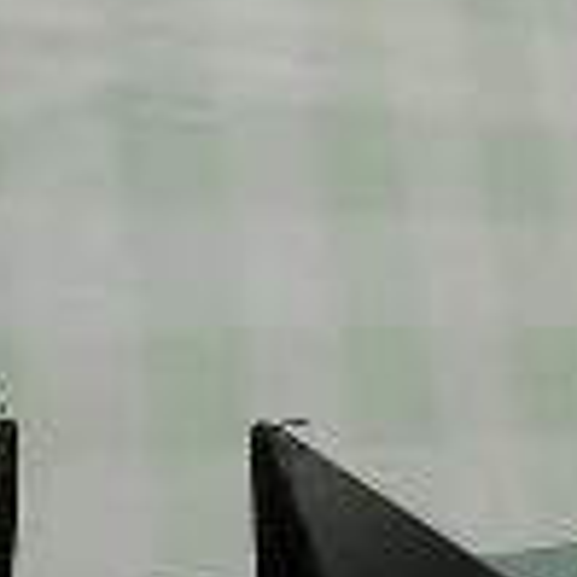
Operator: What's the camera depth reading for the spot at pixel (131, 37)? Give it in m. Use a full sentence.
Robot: The distance from the camera to the spot at pixel (131, 37) is 0.429 m.
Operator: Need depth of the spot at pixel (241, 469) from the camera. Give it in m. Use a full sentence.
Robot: The spot at pixel (241, 469) has a depth from the camera of 0.420 m.
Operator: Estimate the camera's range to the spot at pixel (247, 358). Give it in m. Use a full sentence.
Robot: The camera sees the spot at pixel (247, 358) at a depth of 0.431 m.
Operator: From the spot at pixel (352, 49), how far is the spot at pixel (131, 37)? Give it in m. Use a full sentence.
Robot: The direct distance between the spot at pixel (352, 49) and the spot at pixel (131, 37) works out to 0.091 m.
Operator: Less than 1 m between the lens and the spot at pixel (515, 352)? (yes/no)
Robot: yes
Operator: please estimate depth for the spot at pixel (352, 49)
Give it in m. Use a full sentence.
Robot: From the lens, the spot at pixel (352, 49) is about 0.486 m away.
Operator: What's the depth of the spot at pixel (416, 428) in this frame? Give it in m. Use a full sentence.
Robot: In this image, the depth of the spot at pixel (416, 428) is roughly 0.467 m.
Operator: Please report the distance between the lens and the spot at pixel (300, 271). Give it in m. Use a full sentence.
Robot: In camera coordinates, the spot at pixel (300, 271) has a depth of 0.451 m.
